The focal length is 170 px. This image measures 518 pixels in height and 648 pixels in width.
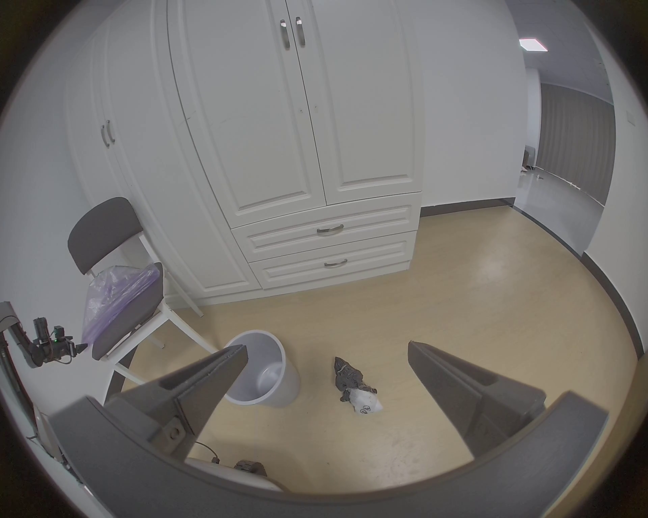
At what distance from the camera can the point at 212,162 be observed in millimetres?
489

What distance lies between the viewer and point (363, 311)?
2.549ft

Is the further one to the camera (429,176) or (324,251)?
(429,176)

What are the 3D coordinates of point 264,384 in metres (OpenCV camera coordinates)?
(-0.235, 0.491, 0.575)

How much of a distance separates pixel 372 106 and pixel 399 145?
16.2 cm

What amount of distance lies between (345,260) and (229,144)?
2.161 ft

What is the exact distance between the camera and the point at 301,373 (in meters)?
0.60

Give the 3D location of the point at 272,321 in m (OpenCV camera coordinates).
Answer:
(-0.254, 0.304, 0.810)

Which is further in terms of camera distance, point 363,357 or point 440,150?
point 440,150

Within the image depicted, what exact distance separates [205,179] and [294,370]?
0.74 meters

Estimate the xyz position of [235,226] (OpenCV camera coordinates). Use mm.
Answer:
(-355, -132, 653)

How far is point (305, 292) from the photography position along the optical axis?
0.93 metres

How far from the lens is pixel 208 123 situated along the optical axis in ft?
1.34

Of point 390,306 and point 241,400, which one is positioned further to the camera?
point 390,306

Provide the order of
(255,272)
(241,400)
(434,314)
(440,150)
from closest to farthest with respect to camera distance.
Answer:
1. (241,400)
2. (434,314)
3. (255,272)
4. (440,150)

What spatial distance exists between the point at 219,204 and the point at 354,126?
0.55 metres

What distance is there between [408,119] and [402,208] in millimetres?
342

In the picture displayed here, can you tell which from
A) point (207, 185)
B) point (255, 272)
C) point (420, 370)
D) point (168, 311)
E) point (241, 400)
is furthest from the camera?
point (255, 272)

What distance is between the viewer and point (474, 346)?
0.52m

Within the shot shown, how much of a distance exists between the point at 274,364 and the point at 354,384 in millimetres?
330

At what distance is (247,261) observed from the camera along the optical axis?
30.17 inches

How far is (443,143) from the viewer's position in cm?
95.9

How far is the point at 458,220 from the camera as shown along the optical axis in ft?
3.98
